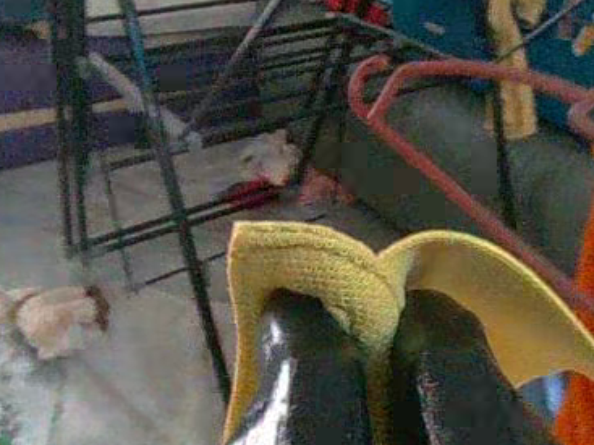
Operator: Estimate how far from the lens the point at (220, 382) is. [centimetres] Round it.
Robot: 83 cm or so.
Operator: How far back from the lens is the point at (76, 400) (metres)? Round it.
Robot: It's about 1.10 m away.
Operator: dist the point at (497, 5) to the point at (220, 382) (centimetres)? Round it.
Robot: That's roughly 73 cm.
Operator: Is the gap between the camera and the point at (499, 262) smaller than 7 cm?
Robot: no
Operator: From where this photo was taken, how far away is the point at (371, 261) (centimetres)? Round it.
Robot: 8 cm or so.
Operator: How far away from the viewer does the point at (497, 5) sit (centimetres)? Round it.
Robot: Maybe 105 cm.
